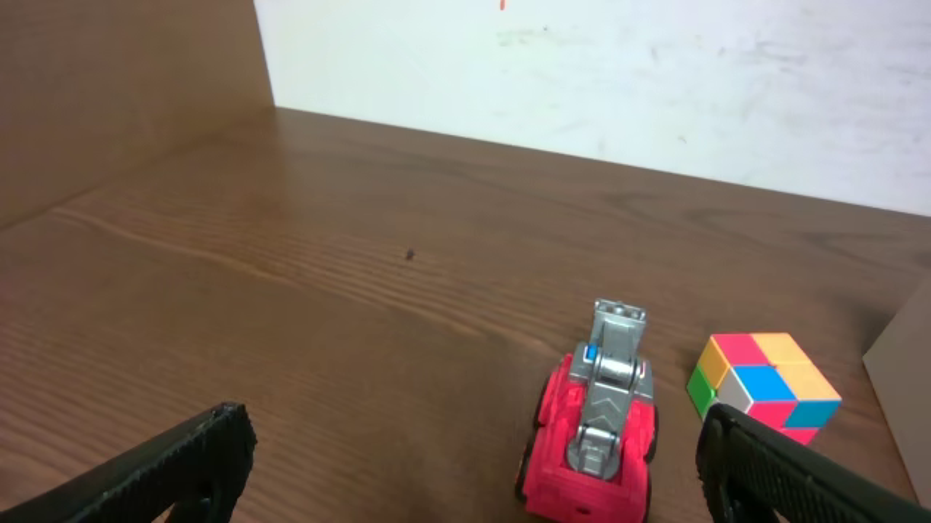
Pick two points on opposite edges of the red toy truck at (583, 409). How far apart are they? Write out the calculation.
Real size ~ 5.8 cm
Edges: (539, 405), (656, 418)
Size in the image = sqrt((656 - 539)**2 + (418 - 405)**2) = 118 px
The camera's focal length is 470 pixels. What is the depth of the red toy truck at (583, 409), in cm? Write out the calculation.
Distance from the camera = focal length * real size / size in the image = 470 * 5.8 / 118 = 23.1 cm
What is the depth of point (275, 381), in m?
0.30
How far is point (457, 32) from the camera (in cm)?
57.5
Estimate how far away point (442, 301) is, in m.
0.37
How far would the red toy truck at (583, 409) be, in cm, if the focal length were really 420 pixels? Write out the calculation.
Distance from the camera = focal length * real size / size in the image = 420 * 5.8 / 118 = 20.6 cm
